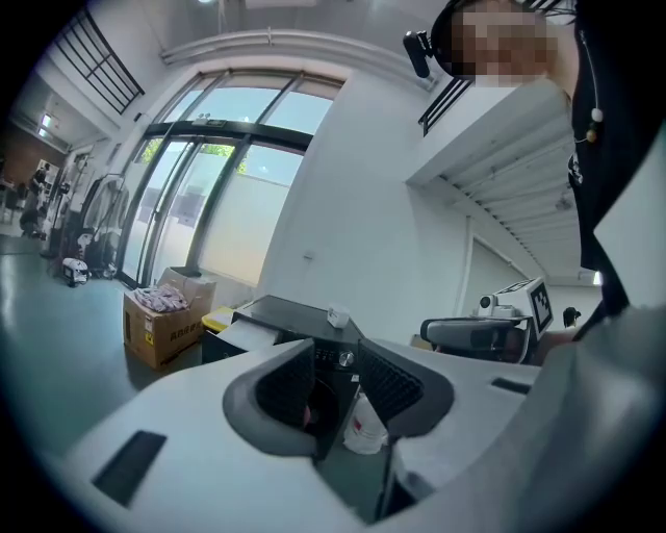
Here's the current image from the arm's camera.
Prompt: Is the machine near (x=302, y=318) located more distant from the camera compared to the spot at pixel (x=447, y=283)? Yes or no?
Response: no

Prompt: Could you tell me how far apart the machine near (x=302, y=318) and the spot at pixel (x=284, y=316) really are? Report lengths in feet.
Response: I get 0.3 feet.

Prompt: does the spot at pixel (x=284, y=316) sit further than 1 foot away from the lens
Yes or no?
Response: yes

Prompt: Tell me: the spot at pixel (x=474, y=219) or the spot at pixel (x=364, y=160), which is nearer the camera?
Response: The spot at pixel (x=364, y=160) is closest.

